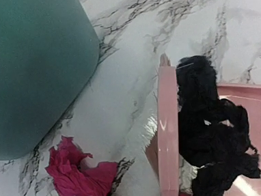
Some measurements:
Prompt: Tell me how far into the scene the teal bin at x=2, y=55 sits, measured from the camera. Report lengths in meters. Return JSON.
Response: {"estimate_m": 0.128}

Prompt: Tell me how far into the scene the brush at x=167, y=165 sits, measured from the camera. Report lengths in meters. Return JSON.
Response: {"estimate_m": 0.101}

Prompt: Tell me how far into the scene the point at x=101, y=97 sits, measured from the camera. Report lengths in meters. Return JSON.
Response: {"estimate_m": 0.241}

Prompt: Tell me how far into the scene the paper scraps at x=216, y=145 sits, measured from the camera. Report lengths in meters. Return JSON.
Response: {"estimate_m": 0.161}

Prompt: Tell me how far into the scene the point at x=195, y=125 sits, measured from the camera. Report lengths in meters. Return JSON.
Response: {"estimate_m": 0.165}

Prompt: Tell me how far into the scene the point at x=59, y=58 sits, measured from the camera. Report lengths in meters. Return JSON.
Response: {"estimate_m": 0.181}

